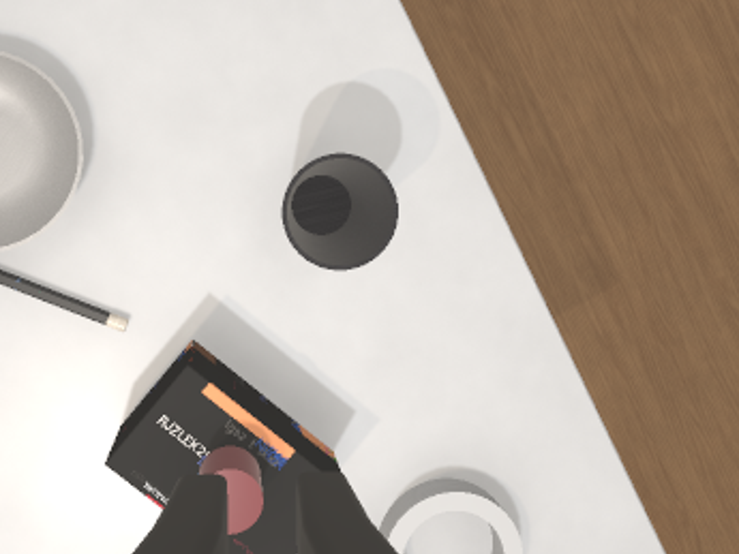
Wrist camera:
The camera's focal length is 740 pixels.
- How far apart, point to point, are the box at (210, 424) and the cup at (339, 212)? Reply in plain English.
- I get 17.5 cm.
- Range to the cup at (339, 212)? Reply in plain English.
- It's roughly 54.0 cm from the lens.
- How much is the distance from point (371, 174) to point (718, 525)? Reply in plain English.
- Close to 134.9 cm.
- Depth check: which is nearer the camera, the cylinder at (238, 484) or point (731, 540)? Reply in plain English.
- It looks like the cylinder at (238, 484) is nearer.
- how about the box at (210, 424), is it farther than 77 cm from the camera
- No
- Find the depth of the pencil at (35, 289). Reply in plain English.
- 50.1 cm from the camera.
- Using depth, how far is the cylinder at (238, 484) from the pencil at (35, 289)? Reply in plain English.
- It's about 20.1 cm.
